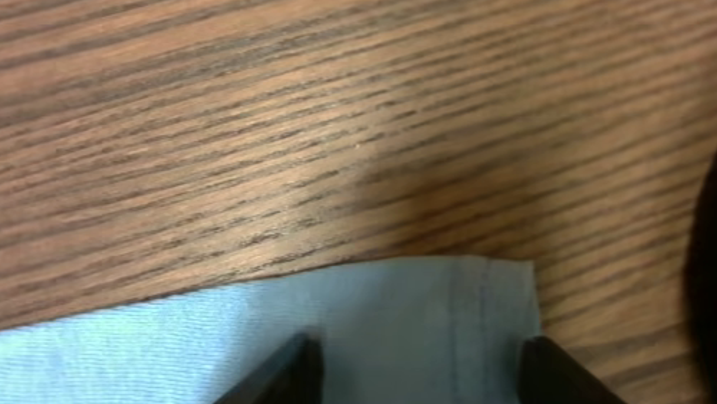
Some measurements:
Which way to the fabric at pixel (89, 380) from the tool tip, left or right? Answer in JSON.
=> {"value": "left"}
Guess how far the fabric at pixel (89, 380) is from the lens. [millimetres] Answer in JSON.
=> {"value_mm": 95}
